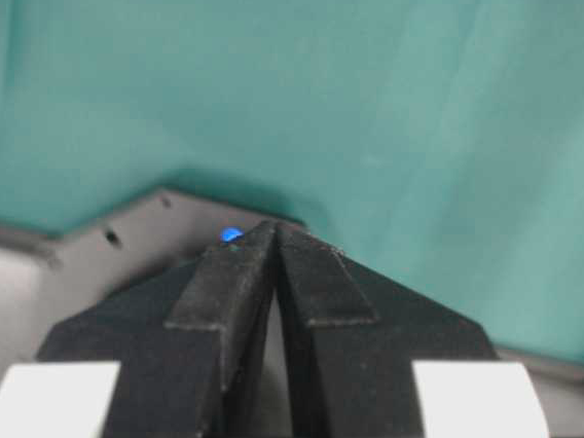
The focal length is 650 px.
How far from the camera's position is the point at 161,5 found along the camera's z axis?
13.51 inches

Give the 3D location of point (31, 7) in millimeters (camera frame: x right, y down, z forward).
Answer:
(-138, -112, 339)

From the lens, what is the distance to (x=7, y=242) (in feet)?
1.308

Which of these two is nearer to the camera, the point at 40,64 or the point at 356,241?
the point at 40,64

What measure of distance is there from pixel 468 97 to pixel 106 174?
21.3 cm

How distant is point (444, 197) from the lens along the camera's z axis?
15.81 inches

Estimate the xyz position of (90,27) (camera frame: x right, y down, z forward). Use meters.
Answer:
(-0.107, -0.103, 0.345)

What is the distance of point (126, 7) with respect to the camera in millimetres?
342

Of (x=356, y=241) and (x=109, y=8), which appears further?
(x=356, y=241)

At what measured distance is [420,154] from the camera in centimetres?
38.9

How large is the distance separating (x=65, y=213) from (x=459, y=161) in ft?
0.777

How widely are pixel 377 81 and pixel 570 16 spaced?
110 millimetres

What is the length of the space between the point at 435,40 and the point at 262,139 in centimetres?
11.0

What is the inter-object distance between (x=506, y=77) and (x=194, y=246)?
0.673 ft

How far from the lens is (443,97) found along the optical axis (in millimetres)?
376

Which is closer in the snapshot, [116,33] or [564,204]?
[116,33]

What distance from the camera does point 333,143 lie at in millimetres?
382

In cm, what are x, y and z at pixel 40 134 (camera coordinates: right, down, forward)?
(-14.3, -4.8, 36.7)

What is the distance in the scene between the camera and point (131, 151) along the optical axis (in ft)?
1.228

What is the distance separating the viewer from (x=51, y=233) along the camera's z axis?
0.398 m

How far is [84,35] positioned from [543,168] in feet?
0.904
